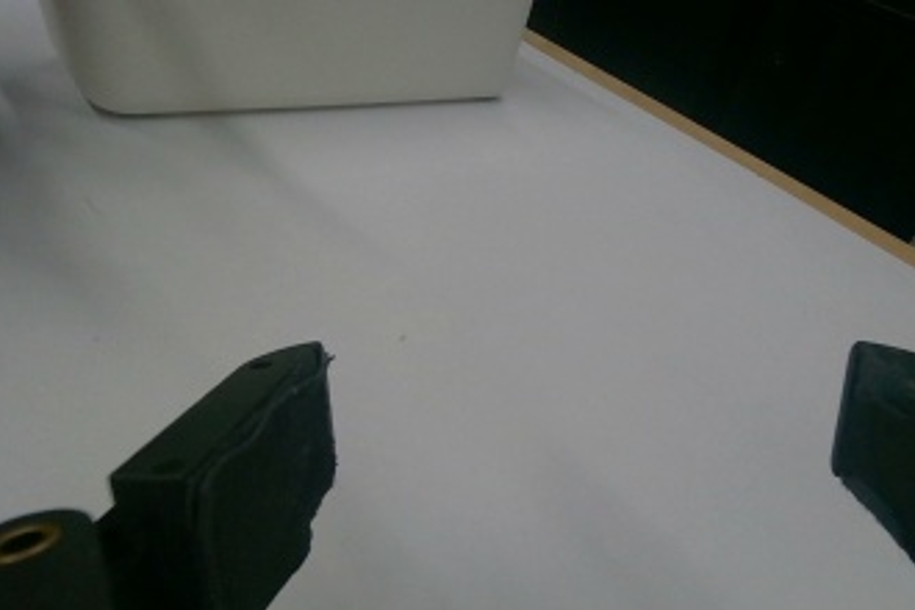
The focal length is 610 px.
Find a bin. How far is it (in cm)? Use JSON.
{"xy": [286, 56], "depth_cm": 32.6}
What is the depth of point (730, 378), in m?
0.266
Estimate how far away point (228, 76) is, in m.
0.315
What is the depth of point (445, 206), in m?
0.314
